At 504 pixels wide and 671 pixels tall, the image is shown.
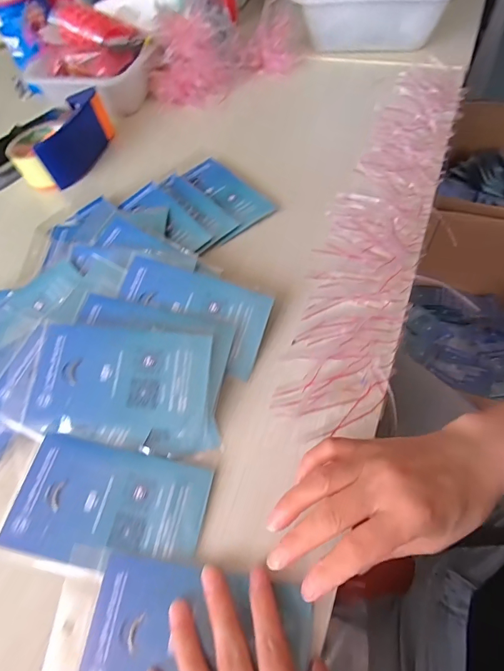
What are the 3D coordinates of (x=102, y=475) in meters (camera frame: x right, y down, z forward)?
(-0.112, 0.104, 0.280)

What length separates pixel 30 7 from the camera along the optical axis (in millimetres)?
574

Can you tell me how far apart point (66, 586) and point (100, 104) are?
56.5 cm

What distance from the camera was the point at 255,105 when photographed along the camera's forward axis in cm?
67.4

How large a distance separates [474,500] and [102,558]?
0.240m

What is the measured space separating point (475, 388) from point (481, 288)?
30.2cm

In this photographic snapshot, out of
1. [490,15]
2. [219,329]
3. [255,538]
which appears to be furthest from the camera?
[490,15]

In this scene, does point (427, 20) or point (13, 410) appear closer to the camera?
point (13, 410)

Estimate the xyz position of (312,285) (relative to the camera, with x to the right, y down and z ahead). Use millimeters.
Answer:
(59, -49, 377)

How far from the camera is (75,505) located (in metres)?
0.270

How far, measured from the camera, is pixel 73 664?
225 millimetres

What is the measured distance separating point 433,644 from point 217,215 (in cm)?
47.4

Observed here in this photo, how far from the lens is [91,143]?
0.524m

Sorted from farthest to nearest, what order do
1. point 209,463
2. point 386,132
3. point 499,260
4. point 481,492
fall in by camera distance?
point 499,260 → point 386,132 → point 209,463 → point 481,492

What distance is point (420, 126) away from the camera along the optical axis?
1.633 ft

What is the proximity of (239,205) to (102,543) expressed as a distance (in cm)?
35.8

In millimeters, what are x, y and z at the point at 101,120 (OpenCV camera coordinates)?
(-211, -302, 531)

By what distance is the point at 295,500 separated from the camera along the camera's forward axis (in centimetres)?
23.6

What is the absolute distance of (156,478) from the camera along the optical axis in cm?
28.1

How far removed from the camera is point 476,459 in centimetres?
24.7

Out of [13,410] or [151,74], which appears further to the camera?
[151,74]

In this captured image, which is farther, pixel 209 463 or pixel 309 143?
pixel 309 143

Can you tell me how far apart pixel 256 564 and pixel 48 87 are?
671 millimetres
